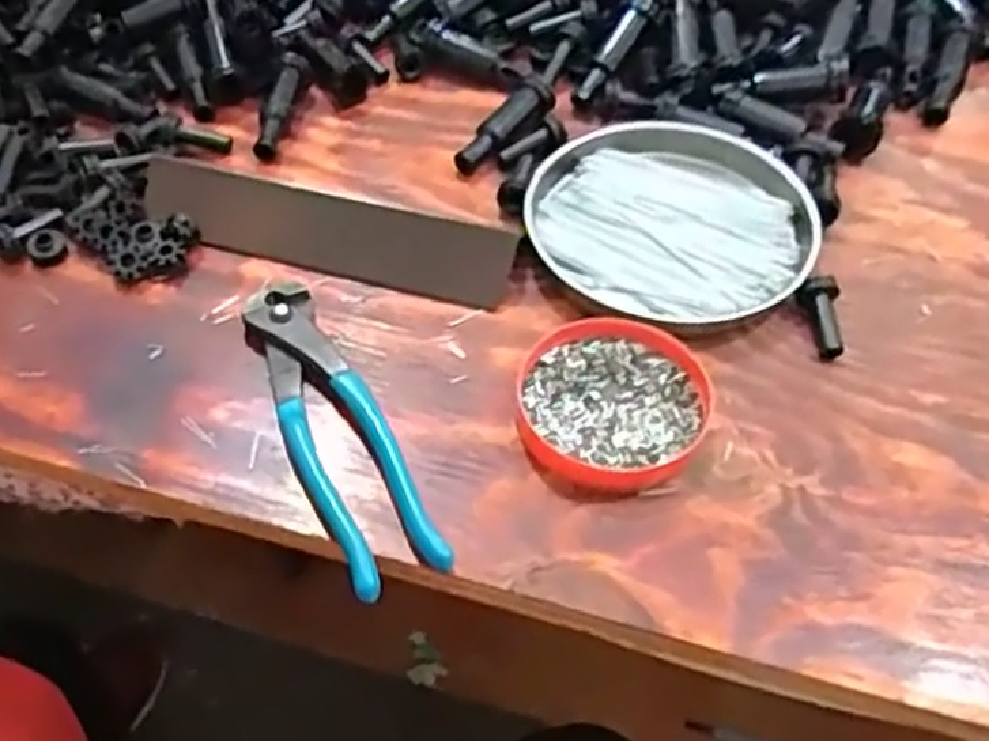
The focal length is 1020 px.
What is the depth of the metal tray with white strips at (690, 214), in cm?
49.8
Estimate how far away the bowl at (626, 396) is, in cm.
43.8
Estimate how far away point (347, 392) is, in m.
0.43
